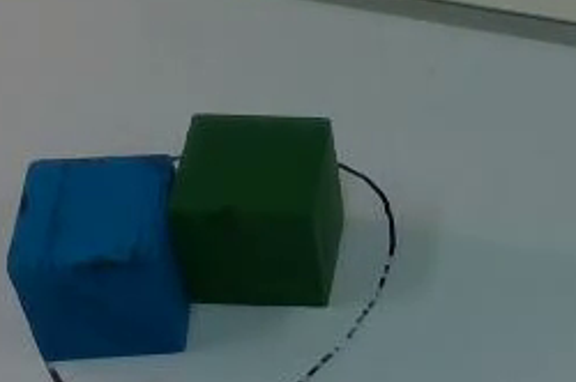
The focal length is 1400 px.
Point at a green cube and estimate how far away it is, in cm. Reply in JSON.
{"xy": [254, 196], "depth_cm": 46.7}
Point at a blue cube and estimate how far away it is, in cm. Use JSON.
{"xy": [95, 272], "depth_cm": 45.4}
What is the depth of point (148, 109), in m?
0.579
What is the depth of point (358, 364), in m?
0.486
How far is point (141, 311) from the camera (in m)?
0.474
